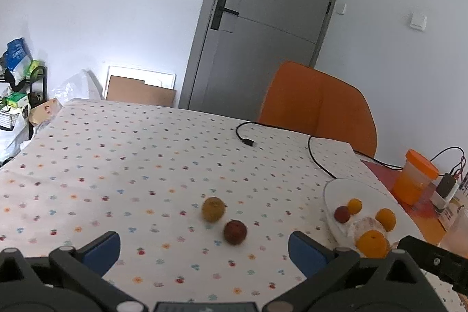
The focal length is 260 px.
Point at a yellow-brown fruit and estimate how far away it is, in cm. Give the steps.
Position in the image: (212, 207)
Endpoints: (205, 220), (220, 198)
Span in the image = sqrt((220 - 205)**2 + (220 - 198)**2) = 27 px
Physical span ~ 2.9 cm
Distance from the camera = focal length * physical span / span in the image = 260 * 2.9 / 27 = 27.9 cm
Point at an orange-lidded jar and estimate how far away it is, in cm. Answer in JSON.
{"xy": [418, 171], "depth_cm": 43.4}
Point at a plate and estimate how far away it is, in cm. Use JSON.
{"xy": [338, 192], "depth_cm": 36.0}
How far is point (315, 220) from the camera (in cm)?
32.9
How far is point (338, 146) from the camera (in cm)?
60.7
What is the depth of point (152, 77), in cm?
161.0
